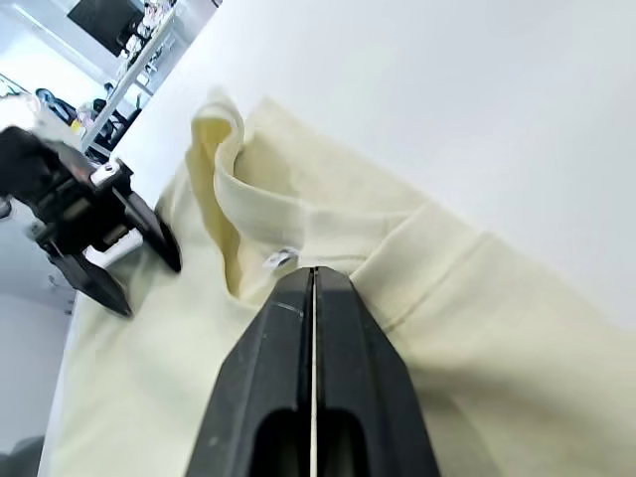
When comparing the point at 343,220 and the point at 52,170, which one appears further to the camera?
the point at 52,170

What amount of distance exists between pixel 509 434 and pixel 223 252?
0.145m

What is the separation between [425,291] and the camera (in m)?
0.086

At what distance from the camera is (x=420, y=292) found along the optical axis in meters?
0.087

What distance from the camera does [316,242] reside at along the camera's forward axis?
11.9 centimetres

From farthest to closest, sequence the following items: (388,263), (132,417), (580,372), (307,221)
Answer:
(132,417), (307,221), (388,263), (580,372)

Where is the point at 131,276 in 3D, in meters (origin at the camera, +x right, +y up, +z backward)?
(-0.148, -0.017, -0.241)

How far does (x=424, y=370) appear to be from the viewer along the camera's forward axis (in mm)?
79

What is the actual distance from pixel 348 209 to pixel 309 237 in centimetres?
1.9

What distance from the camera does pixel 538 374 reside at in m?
0.067

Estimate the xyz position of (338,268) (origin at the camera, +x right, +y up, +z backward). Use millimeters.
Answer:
(7, -5, -106)

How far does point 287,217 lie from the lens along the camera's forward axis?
131mm

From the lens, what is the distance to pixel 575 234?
0.075 metres

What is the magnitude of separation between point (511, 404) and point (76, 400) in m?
0.274

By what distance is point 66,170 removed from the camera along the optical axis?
0.702ft

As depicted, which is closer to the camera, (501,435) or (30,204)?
(501,435)

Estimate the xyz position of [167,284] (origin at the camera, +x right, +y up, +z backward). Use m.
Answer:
(-0.102, -0.020, -0.205)

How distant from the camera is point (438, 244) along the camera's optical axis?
0.294ft

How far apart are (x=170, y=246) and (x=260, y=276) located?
4.05 inches

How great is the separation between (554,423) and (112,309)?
9.84 inches

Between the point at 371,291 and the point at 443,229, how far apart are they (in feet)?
0.095

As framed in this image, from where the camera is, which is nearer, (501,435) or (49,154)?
(501,435)

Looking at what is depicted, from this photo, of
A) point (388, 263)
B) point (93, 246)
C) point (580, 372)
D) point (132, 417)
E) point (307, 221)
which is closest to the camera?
point (580, 372)
